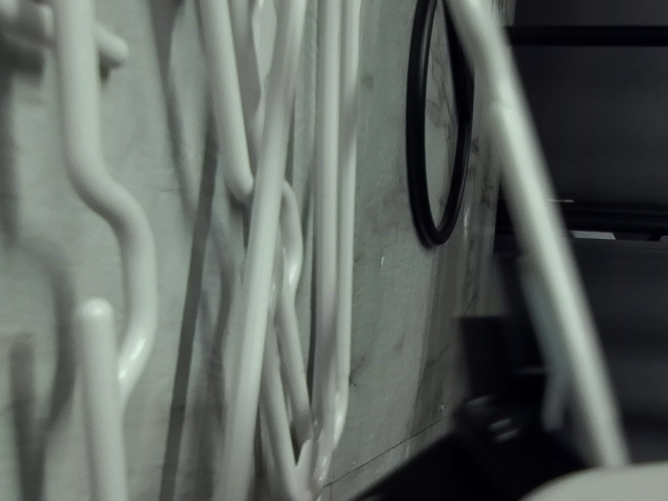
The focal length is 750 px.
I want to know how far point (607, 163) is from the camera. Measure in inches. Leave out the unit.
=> 33.2
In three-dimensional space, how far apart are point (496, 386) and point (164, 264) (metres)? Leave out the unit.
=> 0.066
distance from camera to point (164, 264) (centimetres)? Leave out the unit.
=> 14.2
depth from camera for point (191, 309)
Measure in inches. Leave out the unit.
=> 6.0
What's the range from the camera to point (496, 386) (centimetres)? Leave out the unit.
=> 11.2
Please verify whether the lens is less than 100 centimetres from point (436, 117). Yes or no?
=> yes
